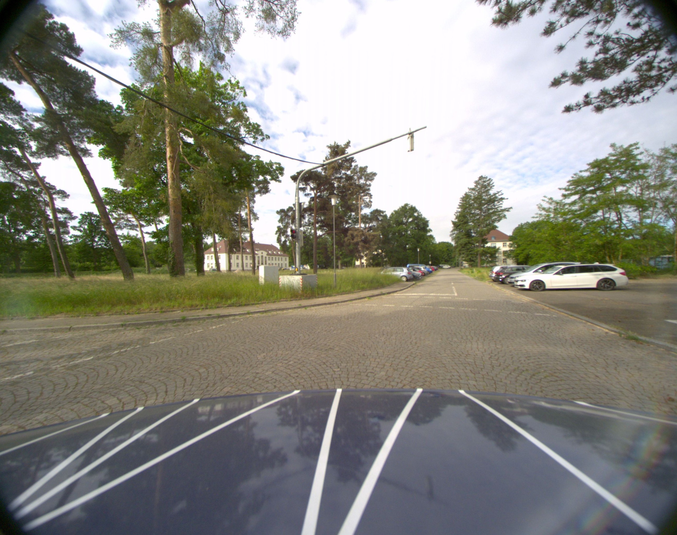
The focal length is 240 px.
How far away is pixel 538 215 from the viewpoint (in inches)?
794

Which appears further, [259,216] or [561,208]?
[259,216]

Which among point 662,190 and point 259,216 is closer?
point 662,190

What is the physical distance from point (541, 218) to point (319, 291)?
20.9m

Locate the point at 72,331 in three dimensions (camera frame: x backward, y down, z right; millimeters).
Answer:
(-6649, 1724, -7481)

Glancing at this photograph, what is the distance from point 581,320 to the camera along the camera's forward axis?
727 cm

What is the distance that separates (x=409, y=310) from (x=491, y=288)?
11.9 m

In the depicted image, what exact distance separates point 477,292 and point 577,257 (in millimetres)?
10016

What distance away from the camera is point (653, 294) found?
11.7 meters

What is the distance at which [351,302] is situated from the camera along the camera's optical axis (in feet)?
37.8

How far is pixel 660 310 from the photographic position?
26.8 feet

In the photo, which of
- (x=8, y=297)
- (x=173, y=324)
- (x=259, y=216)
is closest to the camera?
(x=173, y=324)

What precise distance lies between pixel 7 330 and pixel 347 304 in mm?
10745

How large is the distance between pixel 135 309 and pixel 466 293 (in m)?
16.4

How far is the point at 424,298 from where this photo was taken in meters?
12.5

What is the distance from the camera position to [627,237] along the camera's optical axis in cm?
1859

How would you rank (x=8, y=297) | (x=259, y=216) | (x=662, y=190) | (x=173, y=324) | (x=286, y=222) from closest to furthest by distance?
(x=173, y=324) < (x=8, y=297) < (x=662, y=190) < (x=259, y=216) < (x=286, y=222)

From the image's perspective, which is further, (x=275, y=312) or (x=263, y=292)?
(x=263, y=292)

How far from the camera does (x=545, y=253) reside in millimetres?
22146

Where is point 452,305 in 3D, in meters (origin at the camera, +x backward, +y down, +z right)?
(-10.12, 1.51, 4.78)

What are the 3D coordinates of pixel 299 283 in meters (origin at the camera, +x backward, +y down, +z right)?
(-11.33, 0.61, -1.94)

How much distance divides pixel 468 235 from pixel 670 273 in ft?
210

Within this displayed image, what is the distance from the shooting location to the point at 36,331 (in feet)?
21.8
